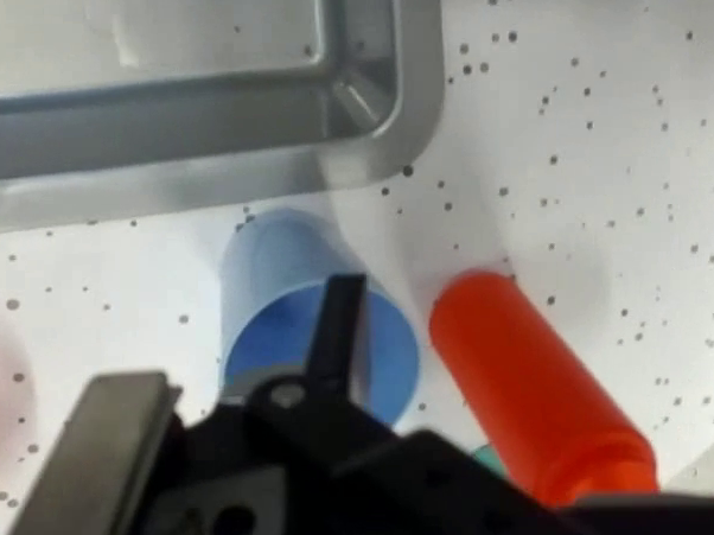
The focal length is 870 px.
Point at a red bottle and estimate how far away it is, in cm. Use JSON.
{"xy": [526, 371], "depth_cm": 23.3}
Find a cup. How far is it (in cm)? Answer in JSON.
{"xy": [265, 280], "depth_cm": 21.6}
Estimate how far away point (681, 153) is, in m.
0.288
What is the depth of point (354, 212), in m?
0.259
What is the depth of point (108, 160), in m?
0.239
